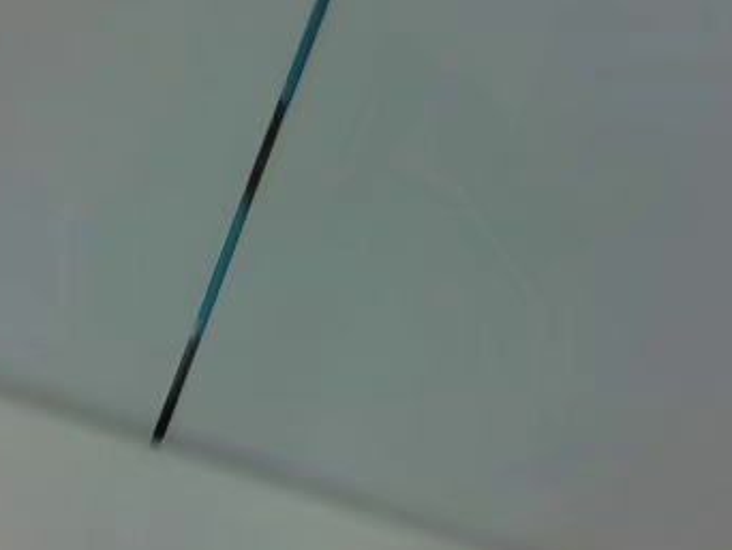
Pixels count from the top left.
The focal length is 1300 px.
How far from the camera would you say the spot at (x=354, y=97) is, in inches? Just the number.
16.2

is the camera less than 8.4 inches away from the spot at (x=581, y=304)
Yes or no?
No.

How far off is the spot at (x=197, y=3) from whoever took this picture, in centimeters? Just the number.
39.5

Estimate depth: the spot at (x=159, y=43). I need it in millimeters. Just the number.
402

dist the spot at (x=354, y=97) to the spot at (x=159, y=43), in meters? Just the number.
0.063

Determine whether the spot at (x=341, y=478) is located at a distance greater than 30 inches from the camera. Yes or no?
No.

